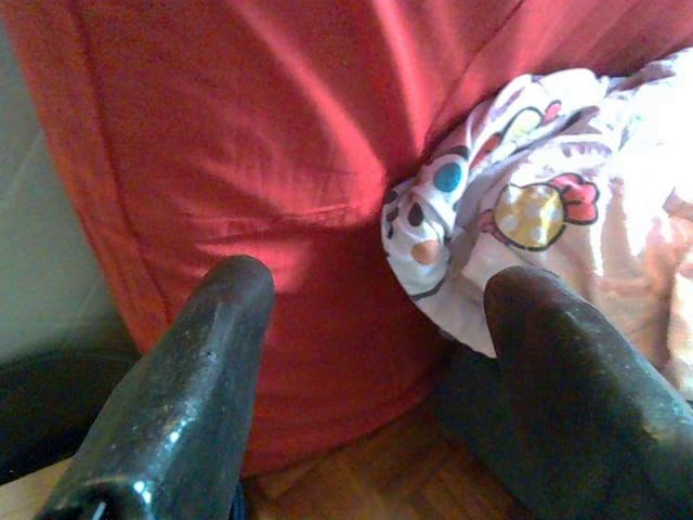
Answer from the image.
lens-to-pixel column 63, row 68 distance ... 19.2 centimeters.
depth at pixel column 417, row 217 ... 37.8 centimeters.
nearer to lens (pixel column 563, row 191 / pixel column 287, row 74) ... Pixel column 287, row 74.
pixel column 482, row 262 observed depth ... 37.7 centimeters.
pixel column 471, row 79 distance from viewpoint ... 36.3 centimeters.
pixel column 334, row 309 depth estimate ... 44.5 centimeters.
